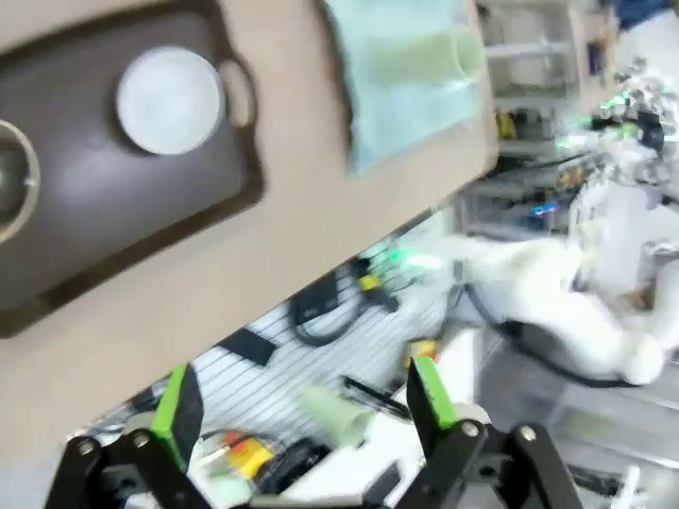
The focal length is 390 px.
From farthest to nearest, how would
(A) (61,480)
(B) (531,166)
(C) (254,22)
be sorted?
(B) (531,166)
(C) (254,22)
(A) (61,480)

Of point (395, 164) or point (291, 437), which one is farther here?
point (291, 437)

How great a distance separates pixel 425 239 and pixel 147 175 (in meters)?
0.743

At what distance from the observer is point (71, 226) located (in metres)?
0.351

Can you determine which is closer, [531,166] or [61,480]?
[61,480]

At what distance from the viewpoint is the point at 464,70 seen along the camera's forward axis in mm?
539

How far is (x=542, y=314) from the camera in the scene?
0.701 m

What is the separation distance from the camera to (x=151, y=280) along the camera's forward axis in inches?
17.06

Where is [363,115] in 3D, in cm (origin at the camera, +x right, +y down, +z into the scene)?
(4.0, -22.2, 58.8)

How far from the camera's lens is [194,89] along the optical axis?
1.239ft

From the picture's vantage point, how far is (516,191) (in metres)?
2.237

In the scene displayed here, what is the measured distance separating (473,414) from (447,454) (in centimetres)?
2.1

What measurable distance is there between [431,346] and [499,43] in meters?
2.748

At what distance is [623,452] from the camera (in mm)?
2519

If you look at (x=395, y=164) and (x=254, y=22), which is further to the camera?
(x=395, y=164)

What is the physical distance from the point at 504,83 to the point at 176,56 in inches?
118.16

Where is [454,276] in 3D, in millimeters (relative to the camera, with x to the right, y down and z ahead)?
(288, 55, 938)

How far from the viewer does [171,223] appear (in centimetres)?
43.5

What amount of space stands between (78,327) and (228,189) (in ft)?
0.843

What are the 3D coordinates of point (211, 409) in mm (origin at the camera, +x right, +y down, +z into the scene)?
(-249, 303, 685)

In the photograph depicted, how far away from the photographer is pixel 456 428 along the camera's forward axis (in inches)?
3.80

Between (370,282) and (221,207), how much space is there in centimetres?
47.0

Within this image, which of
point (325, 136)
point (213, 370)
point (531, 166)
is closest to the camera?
point (325, 136)
